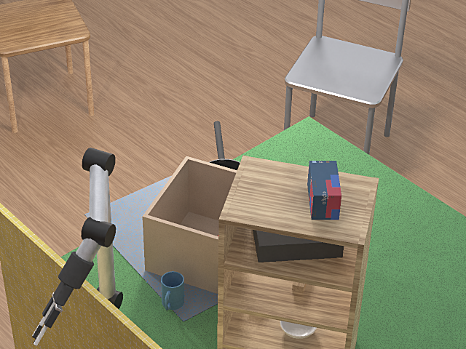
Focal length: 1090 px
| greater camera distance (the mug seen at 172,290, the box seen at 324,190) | the mug |
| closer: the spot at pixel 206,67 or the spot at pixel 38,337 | the spot at pixel 38,337 |
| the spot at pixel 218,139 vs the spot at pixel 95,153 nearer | the spot at pixel 95,153 |
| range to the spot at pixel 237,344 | 283 centimeters |
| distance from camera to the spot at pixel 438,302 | 318 centimeters |
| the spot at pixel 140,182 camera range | 492 centimeters |
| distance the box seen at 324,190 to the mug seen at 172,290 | 74 centimeters |
